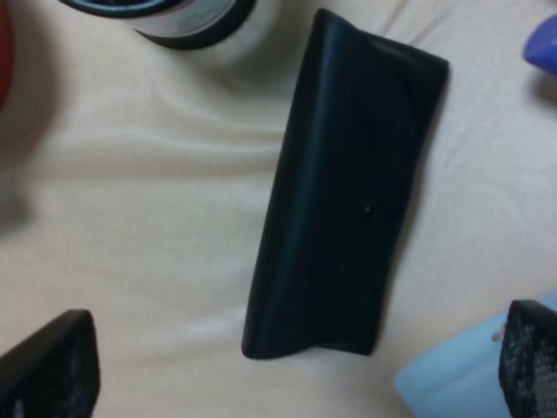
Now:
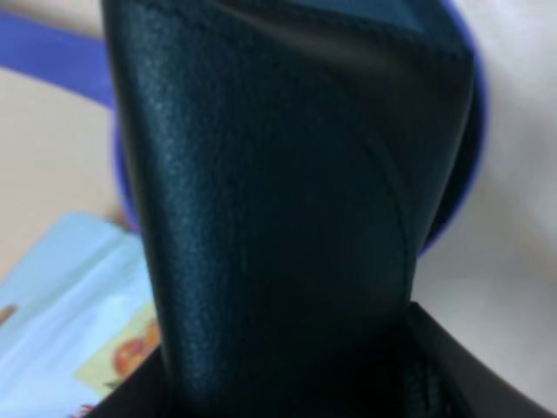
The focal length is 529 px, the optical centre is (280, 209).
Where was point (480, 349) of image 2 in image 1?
out of view
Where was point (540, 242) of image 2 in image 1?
out of view
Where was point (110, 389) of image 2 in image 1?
out of view
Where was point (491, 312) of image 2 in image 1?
out of view
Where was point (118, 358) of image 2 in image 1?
out of view
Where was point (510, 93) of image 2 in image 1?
out of view
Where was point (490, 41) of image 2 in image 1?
out of view
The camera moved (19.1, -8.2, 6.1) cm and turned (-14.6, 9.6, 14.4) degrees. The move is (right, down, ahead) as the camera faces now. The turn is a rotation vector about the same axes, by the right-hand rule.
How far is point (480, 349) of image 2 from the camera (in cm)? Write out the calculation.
In image 1: out of view, so can't triangulate
Estimated depth ≈ 30.3 cm
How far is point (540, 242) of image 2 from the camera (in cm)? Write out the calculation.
In image 1: out of view, so can't triangulate
Estimated depth ≈ 28.2 cm
